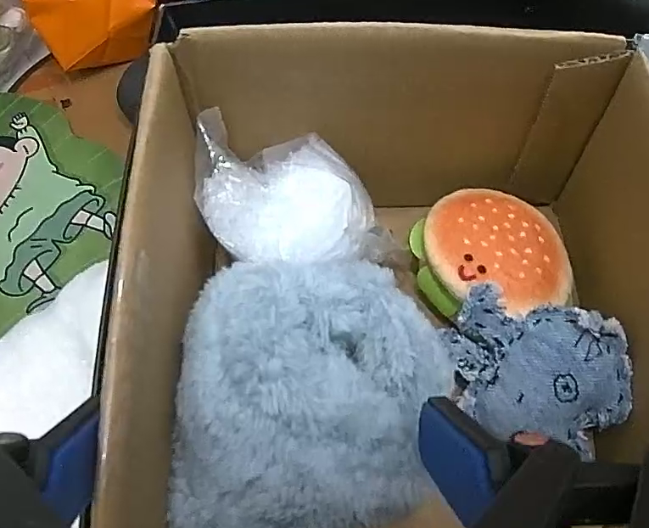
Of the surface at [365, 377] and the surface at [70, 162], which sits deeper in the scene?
surface at [70, 162]
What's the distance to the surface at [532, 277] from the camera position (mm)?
207
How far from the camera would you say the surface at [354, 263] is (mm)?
191
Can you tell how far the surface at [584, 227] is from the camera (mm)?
220
